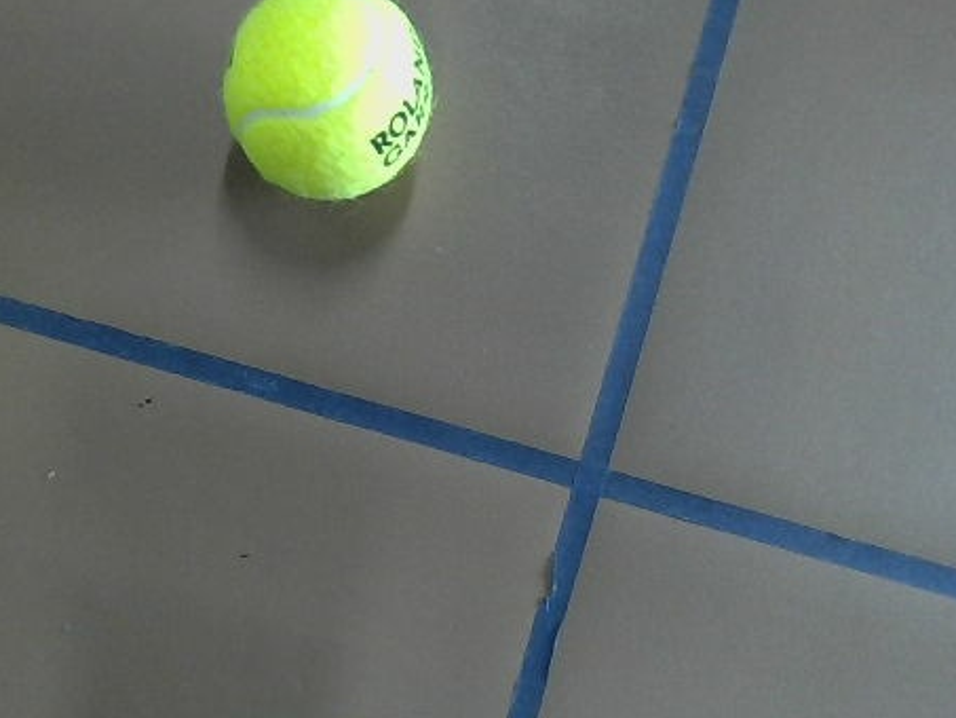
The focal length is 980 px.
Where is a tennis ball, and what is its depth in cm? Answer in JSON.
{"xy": [326, 89], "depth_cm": 29.0}
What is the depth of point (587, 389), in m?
0.347
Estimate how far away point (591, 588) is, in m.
0.343
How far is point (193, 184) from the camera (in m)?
0.354
